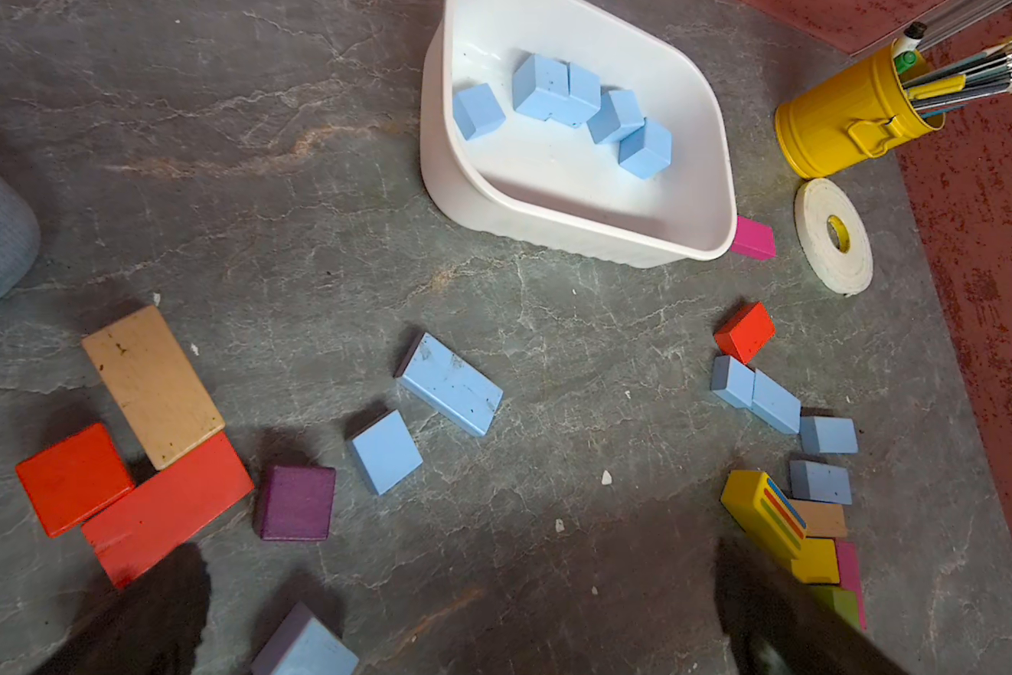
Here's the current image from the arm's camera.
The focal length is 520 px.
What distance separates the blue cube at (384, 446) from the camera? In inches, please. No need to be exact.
11in.
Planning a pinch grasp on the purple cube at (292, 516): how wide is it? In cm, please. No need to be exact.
3cm.
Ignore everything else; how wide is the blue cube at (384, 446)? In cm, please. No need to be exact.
3cm.
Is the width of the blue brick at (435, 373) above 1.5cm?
Yep.
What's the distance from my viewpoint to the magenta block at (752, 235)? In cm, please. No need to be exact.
48cm.
